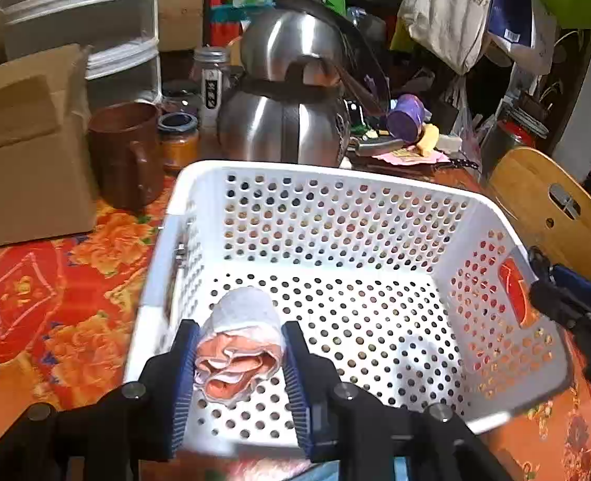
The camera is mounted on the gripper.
<question>In terms of distance to the camera, which is greater: point (90, 34) or point (435, 90)?</question>
<answer>Point (435, 90).</answer>
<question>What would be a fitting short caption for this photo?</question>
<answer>Robot gripper holding a rolled cloth over a basket</answer>
<question>The rolled cloth near (242, 334) vs the white basket near (315, 208), which is nearer the lens?</question>
<answer>The rolled cloth.</answer>
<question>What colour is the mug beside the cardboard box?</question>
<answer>Brown</answer>
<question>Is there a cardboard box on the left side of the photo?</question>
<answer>Yes, there is.</answer>
<question>Say whether point (197, 153) sits closer to the lens than point (439, 386) does. (yes/no)</question>
<answer>No.</answer>
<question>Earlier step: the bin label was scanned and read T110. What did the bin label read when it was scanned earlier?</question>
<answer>T110</answer>
